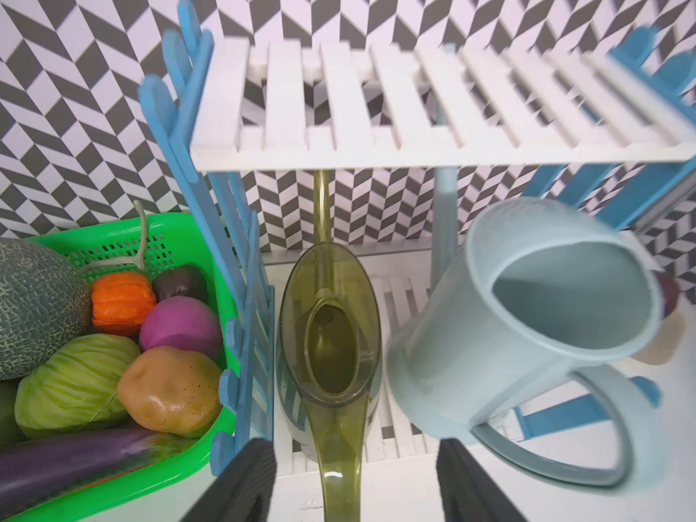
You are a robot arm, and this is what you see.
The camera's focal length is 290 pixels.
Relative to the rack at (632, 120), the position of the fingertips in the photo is lower.
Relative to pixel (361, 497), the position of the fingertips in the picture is higher.
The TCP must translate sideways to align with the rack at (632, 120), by 5.5 inches right.
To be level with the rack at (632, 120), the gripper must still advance 3.3 inches.
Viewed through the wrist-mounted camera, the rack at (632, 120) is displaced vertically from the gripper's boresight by 3.3 inches up.
